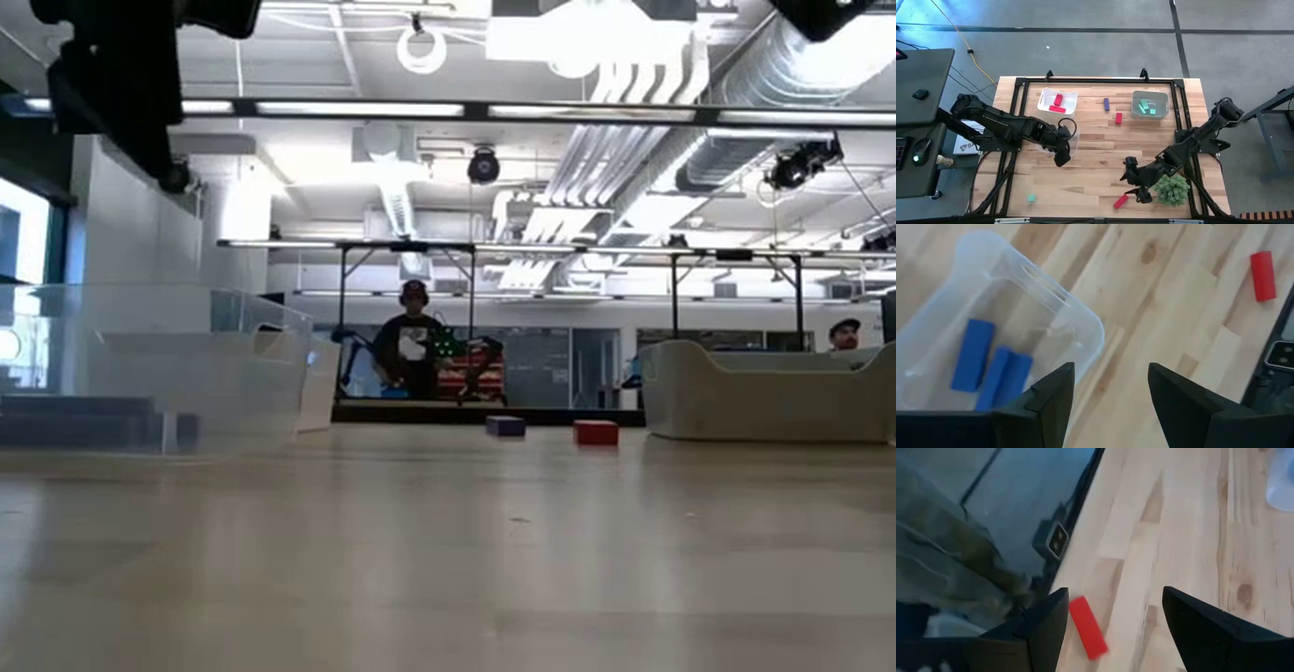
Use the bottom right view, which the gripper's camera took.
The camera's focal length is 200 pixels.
The axial distance from the jaws to the red bar at x=1087, y=627 is 11.2 cm.
The alignment correction needed for the red bar at x=1087, y=627 in the gripper's own frame is 2.6 cm left and 11.2 cm down.
